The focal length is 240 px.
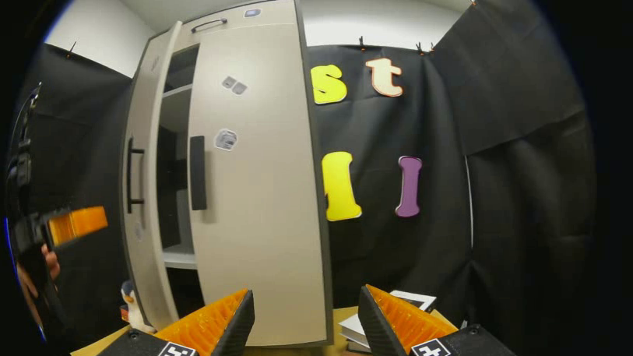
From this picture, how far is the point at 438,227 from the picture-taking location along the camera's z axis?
2.972 ft

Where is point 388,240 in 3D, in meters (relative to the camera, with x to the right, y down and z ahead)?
(0.295, 0.277, 0.896)

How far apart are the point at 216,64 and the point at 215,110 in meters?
0.14

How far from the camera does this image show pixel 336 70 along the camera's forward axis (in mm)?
959

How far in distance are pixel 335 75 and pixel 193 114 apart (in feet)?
2.46

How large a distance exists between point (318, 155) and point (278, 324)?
0.35 m

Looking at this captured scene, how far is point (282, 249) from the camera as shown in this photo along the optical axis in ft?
1.22

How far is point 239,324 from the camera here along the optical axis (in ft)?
0.32

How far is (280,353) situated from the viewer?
1.454 feet

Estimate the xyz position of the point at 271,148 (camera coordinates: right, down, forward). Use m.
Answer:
(-0.076, -0.059, 0.397)

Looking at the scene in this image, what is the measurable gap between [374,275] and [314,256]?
0.64 m

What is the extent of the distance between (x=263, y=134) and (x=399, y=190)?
687 mm

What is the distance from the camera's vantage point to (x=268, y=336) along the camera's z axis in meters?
0.34

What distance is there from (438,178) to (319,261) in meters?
0.78

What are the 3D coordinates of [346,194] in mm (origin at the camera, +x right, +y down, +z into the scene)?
(114, 69, 902)

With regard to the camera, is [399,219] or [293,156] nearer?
[293,156]

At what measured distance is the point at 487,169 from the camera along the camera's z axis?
2.622ft

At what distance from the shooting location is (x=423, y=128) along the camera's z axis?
0.96 m

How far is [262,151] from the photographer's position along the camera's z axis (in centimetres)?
39.4

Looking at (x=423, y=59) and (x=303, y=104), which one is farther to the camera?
(x=423, y=59)
